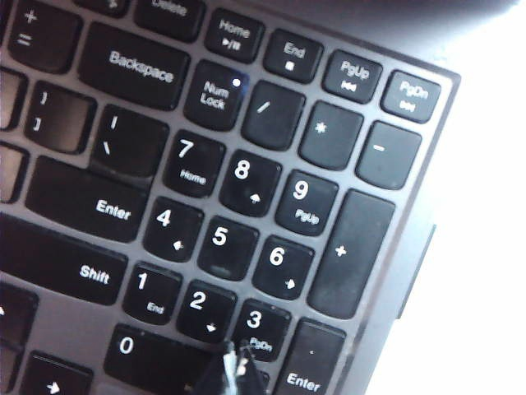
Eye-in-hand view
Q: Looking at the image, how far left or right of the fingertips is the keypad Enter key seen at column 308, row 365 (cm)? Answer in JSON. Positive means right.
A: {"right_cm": 2.0}
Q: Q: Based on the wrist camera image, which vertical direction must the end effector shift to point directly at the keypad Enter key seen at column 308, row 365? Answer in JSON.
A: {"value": "down"}
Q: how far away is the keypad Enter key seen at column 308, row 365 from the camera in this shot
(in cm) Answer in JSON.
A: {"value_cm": 10.4}
